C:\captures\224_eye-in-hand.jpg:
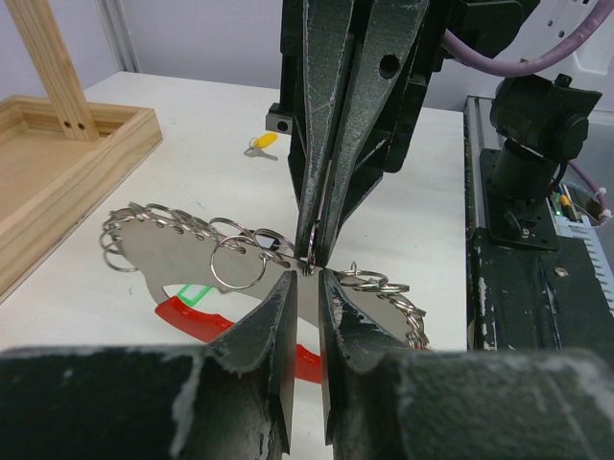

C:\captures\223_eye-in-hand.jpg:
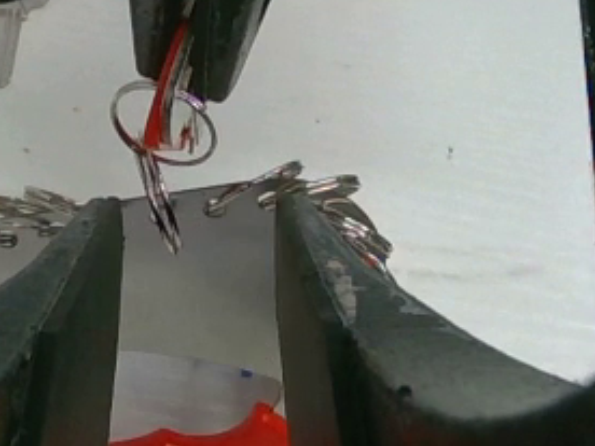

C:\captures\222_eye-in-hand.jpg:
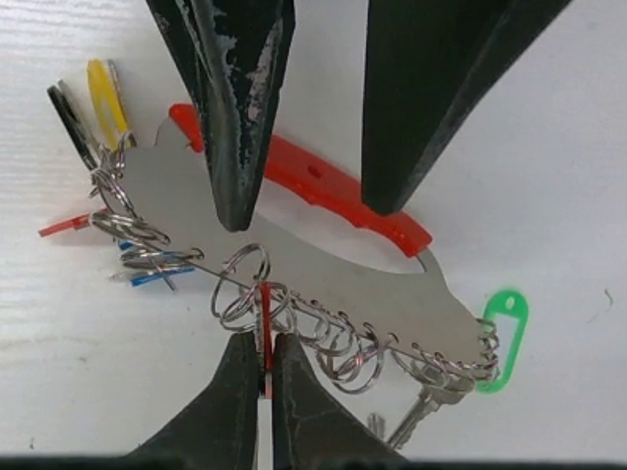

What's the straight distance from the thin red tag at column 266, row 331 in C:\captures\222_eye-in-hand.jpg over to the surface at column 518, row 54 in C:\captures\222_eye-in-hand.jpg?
approximately 0.075 m
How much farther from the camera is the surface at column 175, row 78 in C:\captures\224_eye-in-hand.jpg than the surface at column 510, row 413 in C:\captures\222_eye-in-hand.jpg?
0.465 m
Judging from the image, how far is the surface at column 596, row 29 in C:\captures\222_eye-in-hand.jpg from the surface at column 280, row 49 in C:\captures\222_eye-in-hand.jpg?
approximately 0.230 m
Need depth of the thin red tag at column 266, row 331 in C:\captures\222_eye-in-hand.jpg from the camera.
approximately 0.137 m
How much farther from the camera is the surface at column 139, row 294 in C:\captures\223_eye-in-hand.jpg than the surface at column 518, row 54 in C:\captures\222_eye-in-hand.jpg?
0.048 m
